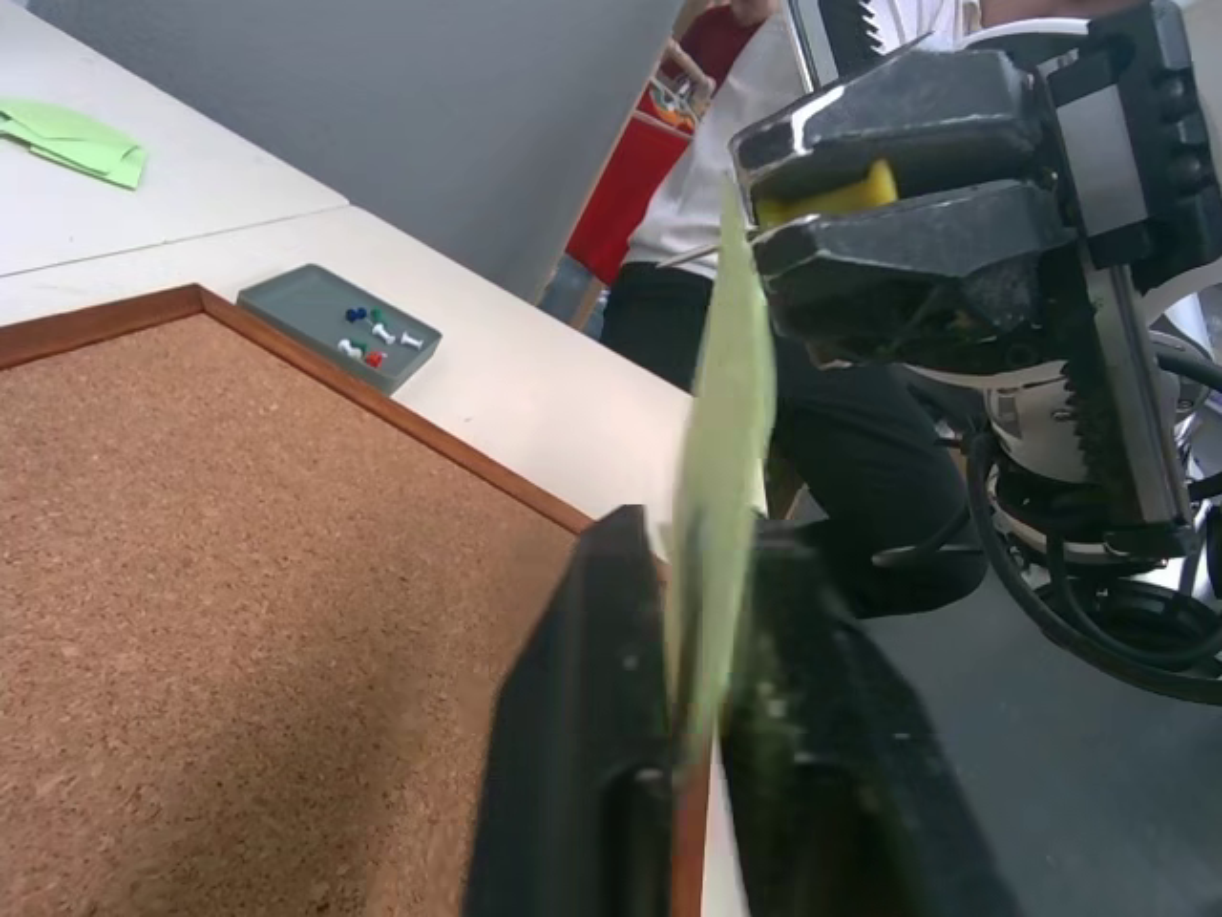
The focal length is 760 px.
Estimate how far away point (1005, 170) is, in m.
0.102
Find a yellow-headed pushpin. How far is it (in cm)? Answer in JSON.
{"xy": [825, 197], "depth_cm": 9.6}
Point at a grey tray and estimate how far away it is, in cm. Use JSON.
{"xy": [306, 302], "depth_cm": 41.3}
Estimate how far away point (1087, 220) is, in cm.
12.2
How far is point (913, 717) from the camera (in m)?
0.066
